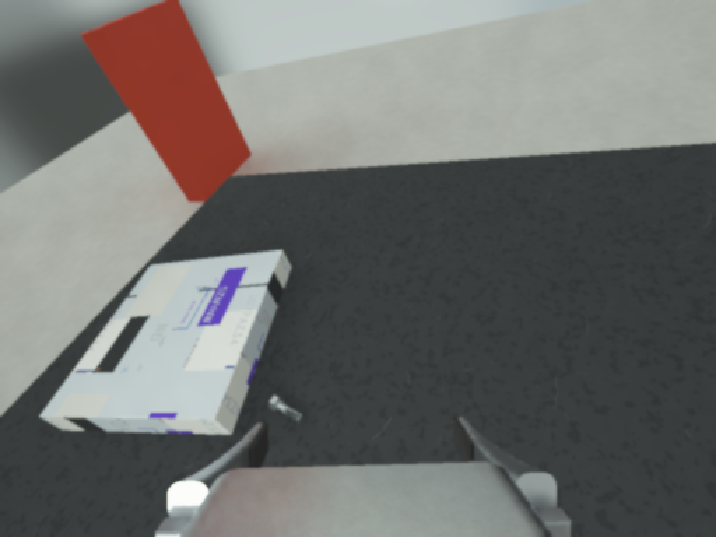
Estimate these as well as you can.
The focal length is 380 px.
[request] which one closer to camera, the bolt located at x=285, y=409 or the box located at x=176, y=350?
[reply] bolt
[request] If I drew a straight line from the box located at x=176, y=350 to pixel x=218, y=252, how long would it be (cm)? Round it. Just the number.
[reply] 22
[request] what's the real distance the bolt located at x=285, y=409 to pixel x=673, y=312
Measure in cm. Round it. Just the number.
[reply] 36
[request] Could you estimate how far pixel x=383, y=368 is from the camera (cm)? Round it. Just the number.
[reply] 38
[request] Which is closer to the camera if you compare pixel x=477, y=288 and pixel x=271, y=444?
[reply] pixel x=271, y=444
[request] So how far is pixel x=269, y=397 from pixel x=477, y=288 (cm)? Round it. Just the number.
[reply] 25
